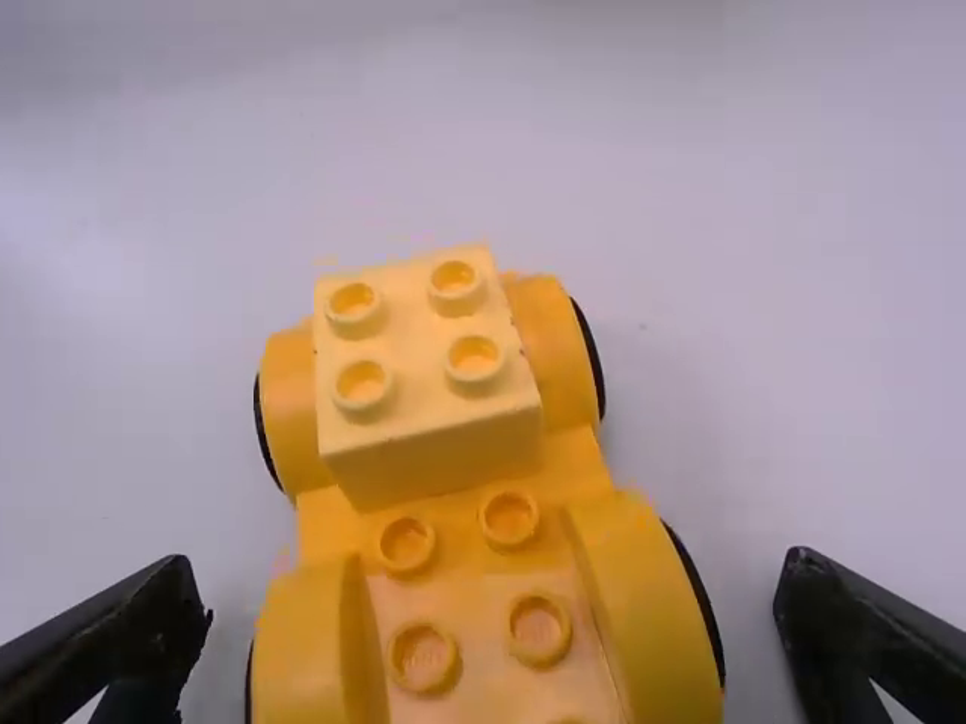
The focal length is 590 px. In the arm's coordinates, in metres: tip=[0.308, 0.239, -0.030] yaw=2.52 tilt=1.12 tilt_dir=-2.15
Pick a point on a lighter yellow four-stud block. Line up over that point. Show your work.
Lighter yellow four-stud block: pixel (430, 364)
Going straight down, the gripper lands at: (489, 585)
Gap right in the picture ~ -0.005 m
Gap up in the picture ~ 0.023 m
Picture right, in the arm's axes = (cos(yaw), sin(yaw)) = (cos(2.52), sin(2.52)) = (-0.813, 0.582)
Picture up, in the arm's axes = (-sin(yaw), cos(yaw)) = (-0.582, -0.813)
Move = gap right * picture right + gap up * picture up = -0.005 * (-0.813, 0.582) + 0.023 * (-0.582, -0.813) = (-0.009, -0.022) m
Target = tip + move = (0.308, 0.239) + (-0.009, -0.022) = (0.299, 0.217) m
Distance to move = sqrt((-0.009)**2 + (-0.022)**2) = 0.024 m
Lined up before moving (within 0.02 m)? 0.024 >= 0.02, so no
